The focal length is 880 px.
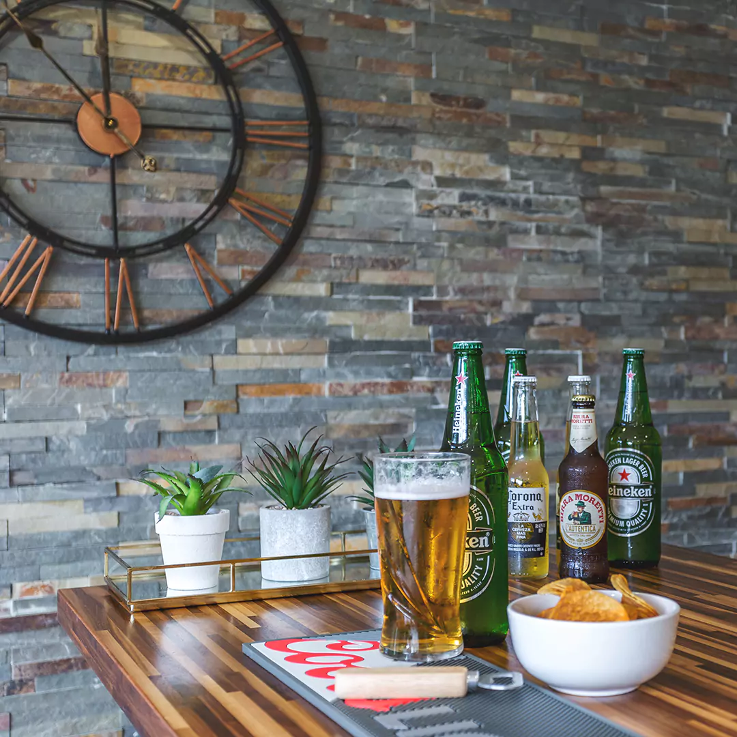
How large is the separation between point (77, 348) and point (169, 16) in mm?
804

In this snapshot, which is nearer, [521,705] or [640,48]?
[521,705]

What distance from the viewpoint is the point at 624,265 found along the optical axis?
8.48 feet

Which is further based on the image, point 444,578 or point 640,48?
point 640,48

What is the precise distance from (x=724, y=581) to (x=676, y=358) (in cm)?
154

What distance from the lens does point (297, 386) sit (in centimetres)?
221

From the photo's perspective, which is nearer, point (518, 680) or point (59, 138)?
point (518, 680)

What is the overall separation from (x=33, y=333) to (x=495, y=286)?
1.20 metres

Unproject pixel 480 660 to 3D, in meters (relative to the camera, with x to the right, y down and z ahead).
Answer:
(0.11, 0.27, 0.83)

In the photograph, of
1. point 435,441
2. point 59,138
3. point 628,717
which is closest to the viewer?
point 628,717

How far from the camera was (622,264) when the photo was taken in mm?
2580

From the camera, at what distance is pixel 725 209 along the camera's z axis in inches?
108

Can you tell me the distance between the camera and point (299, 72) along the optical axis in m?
2.19

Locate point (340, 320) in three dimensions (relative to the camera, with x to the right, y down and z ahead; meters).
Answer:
(-0.07, -0.12, 2.26)

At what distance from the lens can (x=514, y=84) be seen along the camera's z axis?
2.45 meters

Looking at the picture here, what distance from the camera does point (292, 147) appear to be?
2199 mm

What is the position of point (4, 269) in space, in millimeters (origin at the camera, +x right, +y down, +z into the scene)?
(-802, -219, 1943)

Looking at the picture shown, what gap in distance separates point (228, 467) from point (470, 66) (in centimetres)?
125

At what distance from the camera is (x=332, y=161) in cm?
225

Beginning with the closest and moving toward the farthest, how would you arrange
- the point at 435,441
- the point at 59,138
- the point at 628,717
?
1. the point at 628,717
2. the point at 59,138
3. the point at 435,441

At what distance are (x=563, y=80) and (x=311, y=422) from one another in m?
1.22

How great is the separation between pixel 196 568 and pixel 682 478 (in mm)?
1890

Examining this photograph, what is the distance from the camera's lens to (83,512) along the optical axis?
2012 mm
